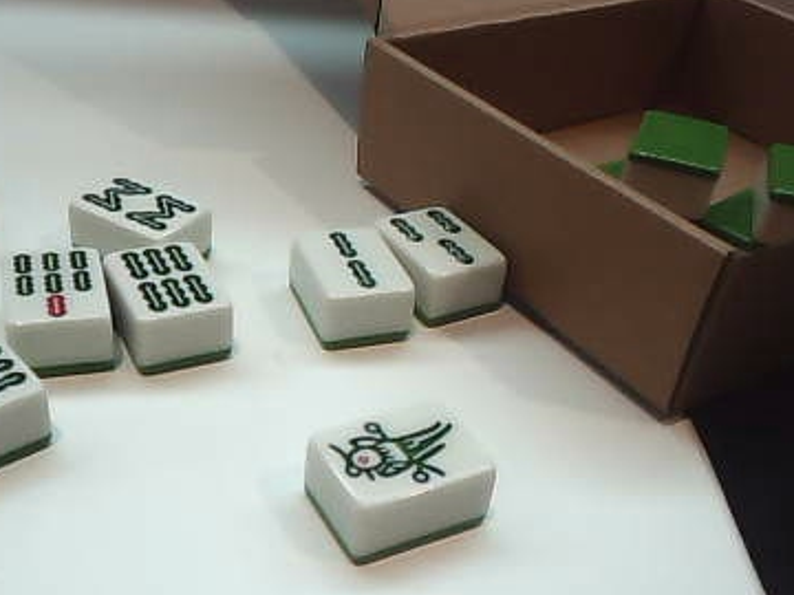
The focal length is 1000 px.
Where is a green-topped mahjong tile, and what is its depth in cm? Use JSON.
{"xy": [671, 139], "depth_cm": 37.7}
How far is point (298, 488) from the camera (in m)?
0.286
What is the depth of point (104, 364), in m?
0.320
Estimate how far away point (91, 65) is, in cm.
52.5
